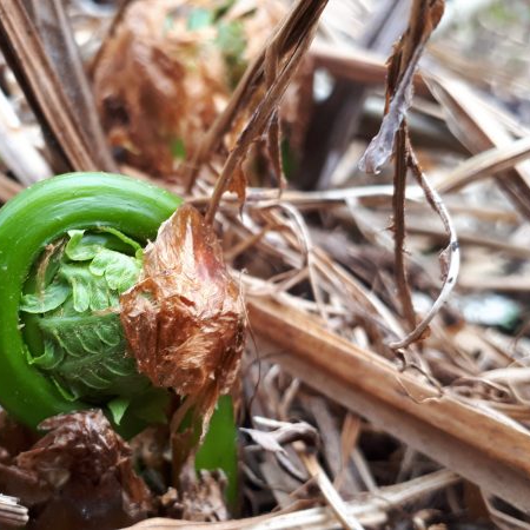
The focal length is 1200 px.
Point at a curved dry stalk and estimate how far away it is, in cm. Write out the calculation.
Pixel: (444, 257)
Edge pixels: (404, 127), (413, 342)
Apparent size = √((413 − 404)² + (342 − 127)²) = 215 px
Real size ≈ 3.0 cm
Distance = focal length × real size / apparent size = 1200 × 3.0 / 215 = 16.7 cm
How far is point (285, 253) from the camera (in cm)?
22.1
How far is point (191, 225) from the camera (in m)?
0.171
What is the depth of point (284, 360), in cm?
20.6
